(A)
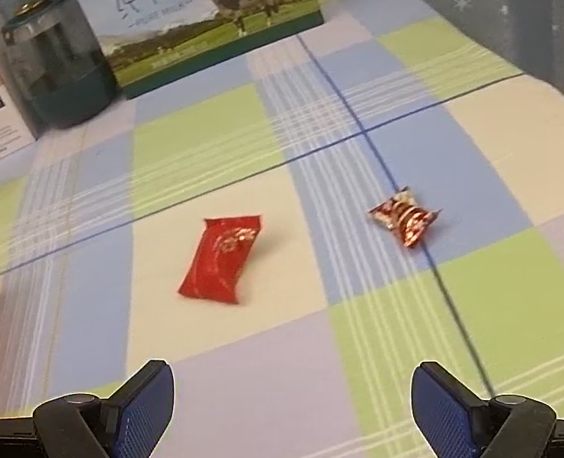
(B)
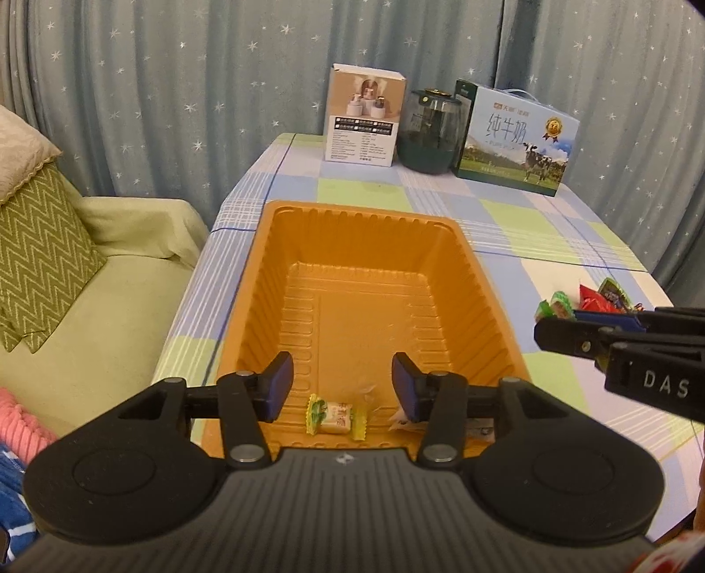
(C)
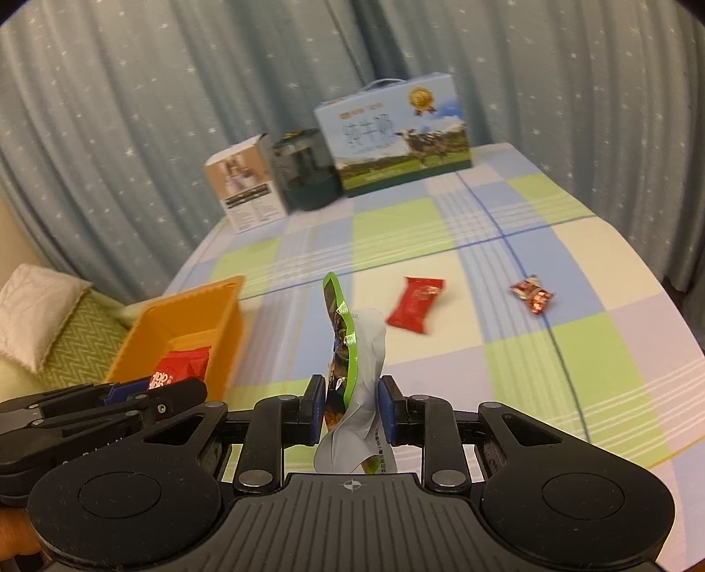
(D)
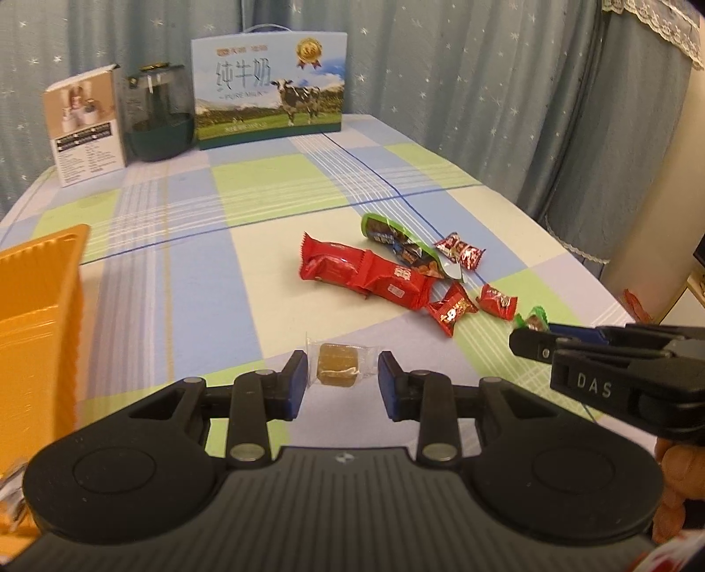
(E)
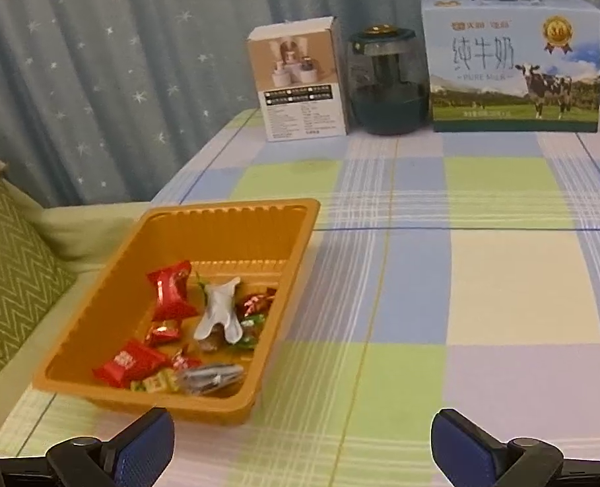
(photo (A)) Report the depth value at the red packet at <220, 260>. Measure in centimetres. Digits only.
39.6

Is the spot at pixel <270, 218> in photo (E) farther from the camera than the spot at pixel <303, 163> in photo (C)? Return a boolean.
False

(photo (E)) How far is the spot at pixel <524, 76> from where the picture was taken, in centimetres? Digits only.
66.3

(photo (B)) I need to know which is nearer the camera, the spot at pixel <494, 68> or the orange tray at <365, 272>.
orange tray at <365, 272>

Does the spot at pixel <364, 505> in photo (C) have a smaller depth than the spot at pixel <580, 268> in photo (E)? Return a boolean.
True

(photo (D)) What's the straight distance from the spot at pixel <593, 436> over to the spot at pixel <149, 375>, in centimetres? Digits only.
25.3

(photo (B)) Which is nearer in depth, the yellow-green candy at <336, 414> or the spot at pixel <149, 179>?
yellow-green candy at <336, 414>

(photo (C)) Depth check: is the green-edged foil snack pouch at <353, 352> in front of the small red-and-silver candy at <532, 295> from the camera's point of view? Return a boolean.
True

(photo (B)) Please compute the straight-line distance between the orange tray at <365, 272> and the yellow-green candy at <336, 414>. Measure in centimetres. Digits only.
18.2

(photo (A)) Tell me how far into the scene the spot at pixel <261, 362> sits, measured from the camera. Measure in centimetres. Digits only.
35.2

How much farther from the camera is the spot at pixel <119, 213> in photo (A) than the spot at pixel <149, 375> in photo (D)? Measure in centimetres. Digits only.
31.6

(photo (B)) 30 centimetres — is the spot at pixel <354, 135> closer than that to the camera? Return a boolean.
False

